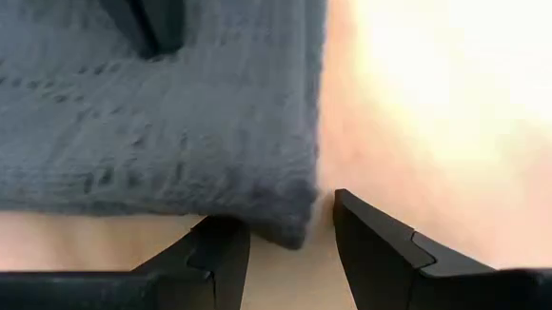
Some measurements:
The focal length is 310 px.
Question: What distance is the spot at pixel (488,196) from the camera at? A rough figure will do.
Answer: The depth at the spot at pixel (488,196) is 11 centimeters.

Question: Please compute the straight-line distance between the spot at pixel (476,111) and the spot at pixel (202,75). A rough figure will do.
Answer: From the spot at pixel (476,111) to the spot at pixel (202,75) it is 10 centimeters.

Question: Report the depth value at the spot at pixel (476,111). A rough figure will do.
Answer: The spot at pixel (476,111) lies at roughly 11 centimeters from the camera.

Question: Between the spot at pixel (488,196) and the spot at pixel (409,110), how far is it? A rough figure will do.
Answer: The direct distance between the spot at pixel (409,110) and the spot at pixel (488,196) works out to 4 centimeters.

Question: Say the depth of the spot at pixel (409,110). A rough figure will do.
Answer: Relative to the camera, the spot at pixel (409,110) sits at a depth of 12 centimeters.

Question: Find the depth of the spot at pixel (213,182). A rough figure will do.
Answer: The camera is separated from the spot at pixel (213,182) by 10 centimeters.

Question: distance from camera to the spot at pixel (202,75)? A rough figure will do.
Answer: From the lens, the spot at pixel (202,75) is about 12 centimeters away.

